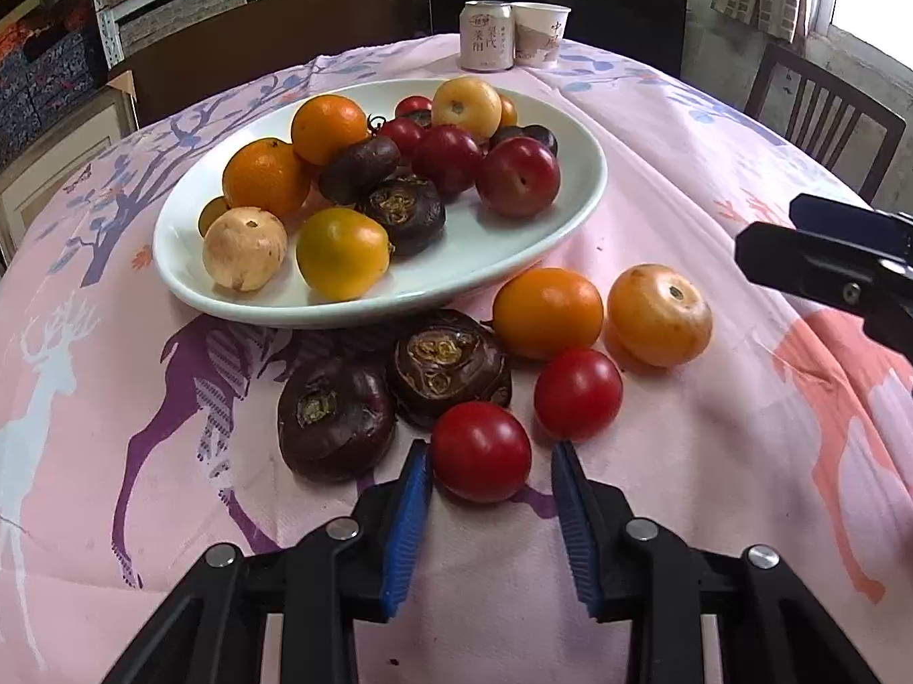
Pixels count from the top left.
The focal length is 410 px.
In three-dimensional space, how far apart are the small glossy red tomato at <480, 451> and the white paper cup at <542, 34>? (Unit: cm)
About 49.1 centimetres.

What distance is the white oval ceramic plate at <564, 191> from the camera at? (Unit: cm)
About 20.3 centimetres.

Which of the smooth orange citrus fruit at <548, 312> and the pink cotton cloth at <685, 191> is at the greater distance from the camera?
The pink cotton cloth.

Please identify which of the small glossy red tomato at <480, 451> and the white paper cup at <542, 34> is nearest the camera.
The small glossy red tomato.

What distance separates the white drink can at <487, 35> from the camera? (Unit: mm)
About 370 millimetres.

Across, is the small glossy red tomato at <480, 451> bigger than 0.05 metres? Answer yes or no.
No.

